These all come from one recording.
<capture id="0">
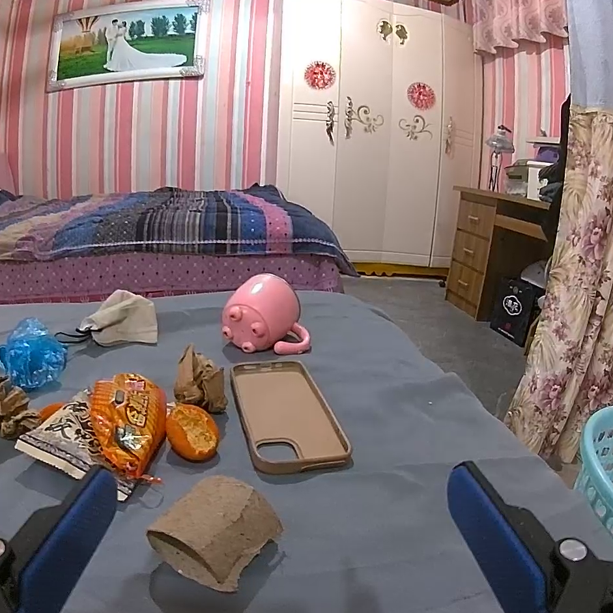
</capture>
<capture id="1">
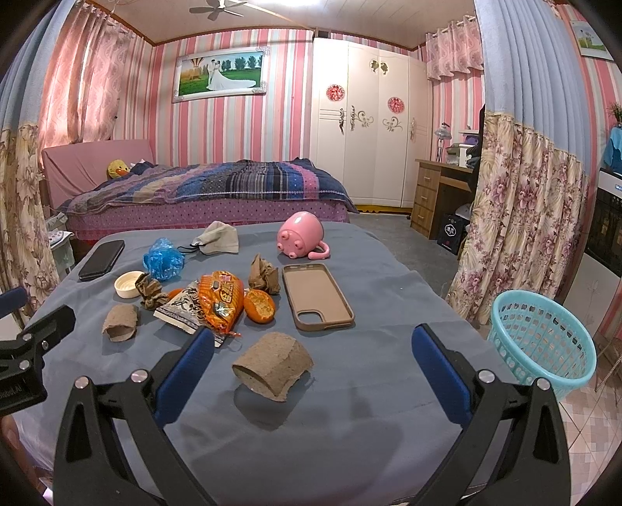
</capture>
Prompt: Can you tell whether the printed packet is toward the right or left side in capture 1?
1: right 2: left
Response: 2

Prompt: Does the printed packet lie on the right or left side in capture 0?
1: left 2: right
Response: 1

